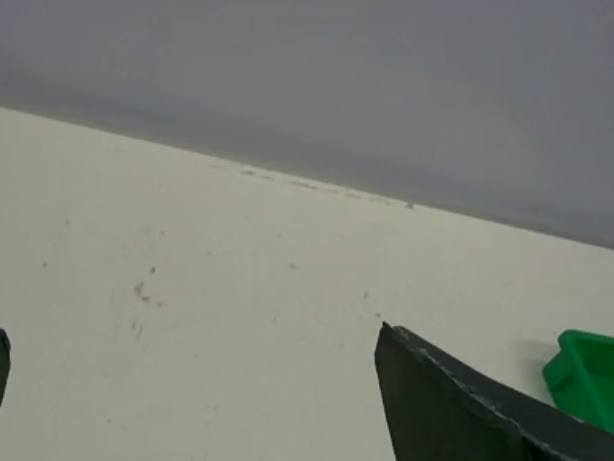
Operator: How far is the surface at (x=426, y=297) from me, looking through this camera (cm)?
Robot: Roughly 76 centimeters
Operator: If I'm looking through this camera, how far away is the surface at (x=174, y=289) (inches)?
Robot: Roughly 25 inches
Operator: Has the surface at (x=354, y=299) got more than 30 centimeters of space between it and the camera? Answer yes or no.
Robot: Yes
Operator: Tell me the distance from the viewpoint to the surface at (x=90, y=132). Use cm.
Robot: Roughly 74 centimeters
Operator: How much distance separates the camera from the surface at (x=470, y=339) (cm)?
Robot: Roughly 74 centimeters
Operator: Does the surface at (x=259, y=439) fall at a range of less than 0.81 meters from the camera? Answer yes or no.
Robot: Yes
